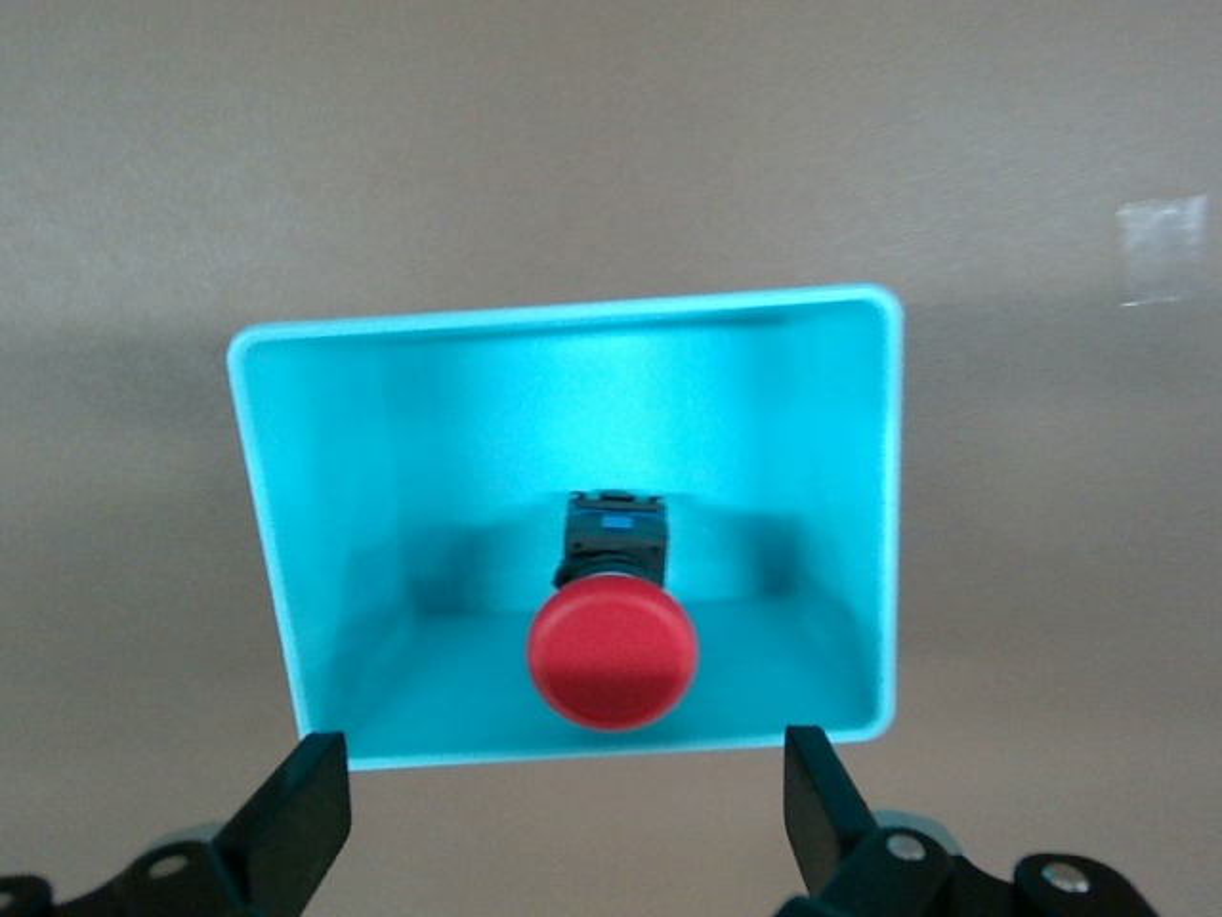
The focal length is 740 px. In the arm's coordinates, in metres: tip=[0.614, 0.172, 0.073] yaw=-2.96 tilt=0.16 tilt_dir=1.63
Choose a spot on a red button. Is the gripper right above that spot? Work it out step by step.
Red button: at (613, 640)
Where the gripper would land: (572, 729)
Gap right in the image ~ 0.010 m
Gap up in the image ~ 0.023 m
Image right, in the arm's axes = (cos(yaw), sin(yaw)) = (cos(-2.96), sin(-2.96)) = (-0.984, -0.181)
Image up, in the arm's axes = (-sin(yaw), cos(yaw)) = (0.181, -0.984)
Move = gap right * image right + gap up * image up = 0.010 * (-0.984, -0.181) + 0.023 * (0.181, -0.984) = (-0.006, -0.024) m
Goal = tip + move = (0.614, 0.172) + (-0.006, -0.024) = (0.608, 0.148) m
Length of the move = sqrt((-0.006)**2 + (-0.024)**2) = 0.025 m
Lined up (within 0.02 m)? 0.025 >= 0.02, so no
